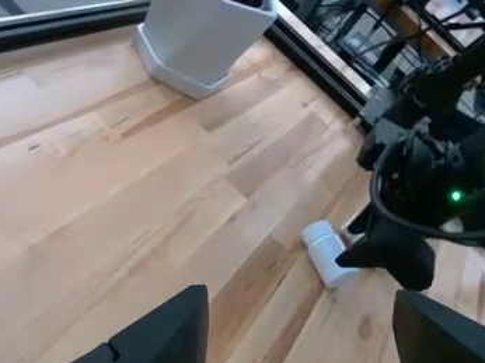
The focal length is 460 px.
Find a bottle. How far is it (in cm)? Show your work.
Position in the image: (324, 243)
Edges: (312, 225), (344, 283)
Apparent size = sqrt((344 - 312)^2 + (283 - 225)^2) = 66 px
Physical size: about 7.4 cm
Distance from the camera = focal length * physical size / apparent size = 460 * 7.4 / 66 = 51.6 cm
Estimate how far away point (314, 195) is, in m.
0.612
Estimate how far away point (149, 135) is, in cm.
49.8
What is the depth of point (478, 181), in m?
0.361
